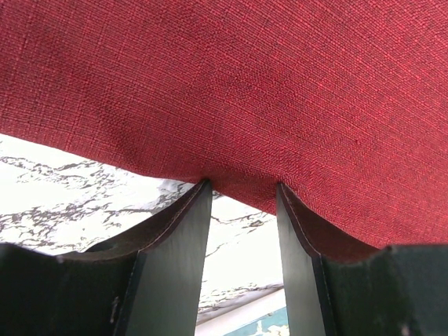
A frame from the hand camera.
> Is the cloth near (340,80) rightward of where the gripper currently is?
yes
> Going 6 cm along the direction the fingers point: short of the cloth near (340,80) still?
no
